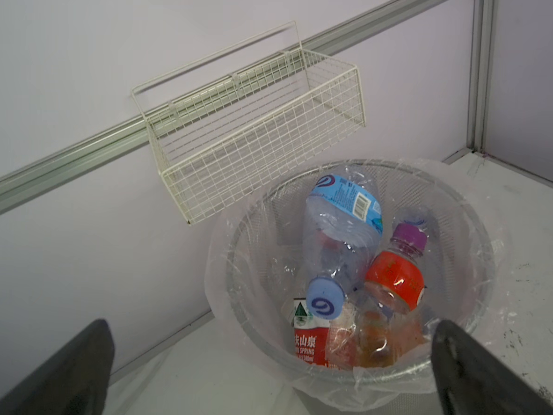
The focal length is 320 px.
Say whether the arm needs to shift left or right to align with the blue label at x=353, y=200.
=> Easy: right.
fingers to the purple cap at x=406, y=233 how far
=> About 27 cm from the purple cap at x=406, y=233.
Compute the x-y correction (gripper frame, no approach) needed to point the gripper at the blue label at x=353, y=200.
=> It's 9 cm to the right and 11 cm down in the gripper's frame.
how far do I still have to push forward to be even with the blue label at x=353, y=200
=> Roughly 24 cm ahead of the tips.
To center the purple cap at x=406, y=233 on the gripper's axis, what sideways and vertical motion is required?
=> To line the gripper up with the purple cap at x=406, y=233 in its own frame, it should move 14 cm to the right and 12 cm down.
